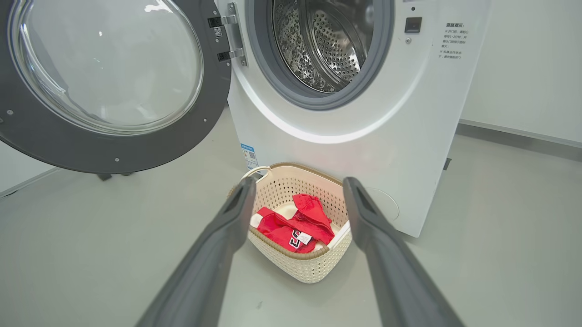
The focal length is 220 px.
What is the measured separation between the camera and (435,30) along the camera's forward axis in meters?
0.317

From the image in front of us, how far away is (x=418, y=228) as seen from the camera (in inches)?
20.89

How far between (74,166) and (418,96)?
52.6 centimetres

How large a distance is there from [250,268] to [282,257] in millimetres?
154

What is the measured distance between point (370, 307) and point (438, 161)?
322 mm

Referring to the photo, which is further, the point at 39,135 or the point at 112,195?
the point at 112,195

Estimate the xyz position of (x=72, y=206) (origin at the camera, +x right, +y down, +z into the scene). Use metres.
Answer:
(-0.828, 0.100, 0.820)

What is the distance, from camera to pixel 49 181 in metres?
0.979

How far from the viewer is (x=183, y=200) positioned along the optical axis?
0.797 meters

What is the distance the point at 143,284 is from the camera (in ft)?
1.780

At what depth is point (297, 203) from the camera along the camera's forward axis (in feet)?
1.979

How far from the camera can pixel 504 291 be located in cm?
44.5

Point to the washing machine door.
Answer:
[105,81]

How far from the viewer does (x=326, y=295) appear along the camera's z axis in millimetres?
485

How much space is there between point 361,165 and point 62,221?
101.2 cm

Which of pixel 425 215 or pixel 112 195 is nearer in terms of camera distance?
pixel 425 215

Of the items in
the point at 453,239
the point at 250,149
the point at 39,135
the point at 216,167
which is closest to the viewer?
the point at 39,135

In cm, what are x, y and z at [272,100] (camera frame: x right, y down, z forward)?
(-4.3, -20.4, 56.7)
